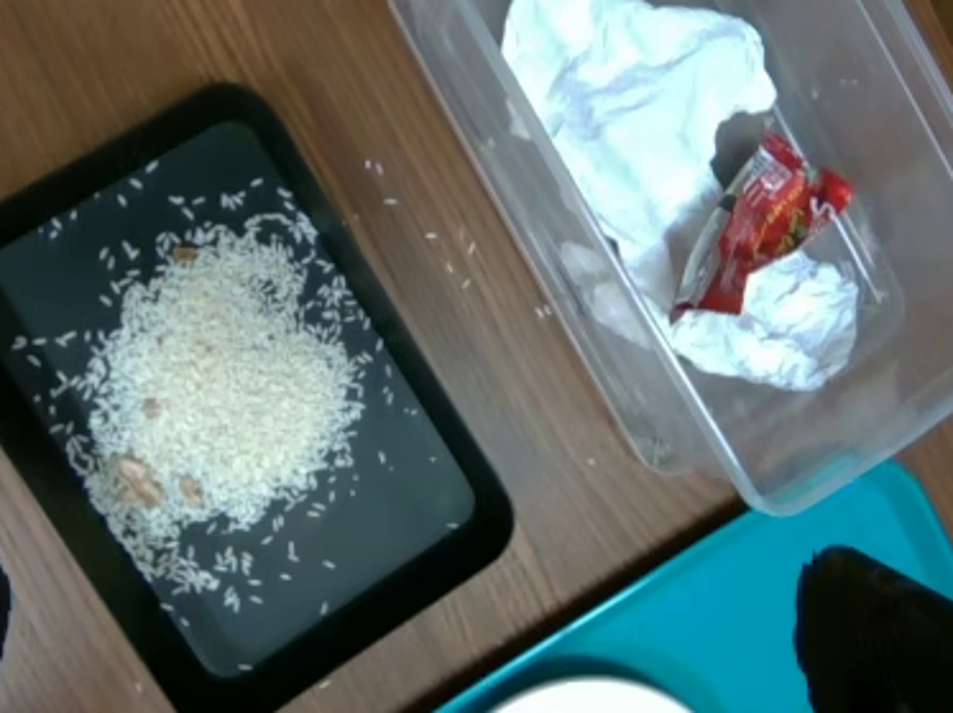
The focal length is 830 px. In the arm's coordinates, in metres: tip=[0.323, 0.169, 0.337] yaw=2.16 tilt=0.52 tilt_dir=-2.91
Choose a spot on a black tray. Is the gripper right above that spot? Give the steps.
Black tray: at (8, 274)
Where the gripper would land: (277, 373)
Offset right in the image: about -0.132 m
Offset up in the image: about 0.050 m
Image right, in the arm's axes = (cos(yaw), sin(yaw)) = (cos(2.16), sin(2.16)) = (-0.556, 0.831)
Image up, in the arm's axes = (-sin(yaw), cos(yaw)) = (-0.831, -0.556)
Move = offset right * image right + offset up * image up = -0.132 * (-0.556, 0.831) + 0.050 * (-0.831, -0.556) = (0.032, -0.137) m
Target = tip + move = (0.323, 0.169) + (0.032, -0.137) = (0.355, 0.032) m
Distance to move = sqrt(0.032^2 + (-0.137)^2) = 0.141 m
Lined up (within 0.02 m)? 0.141 >= 0.02, so no
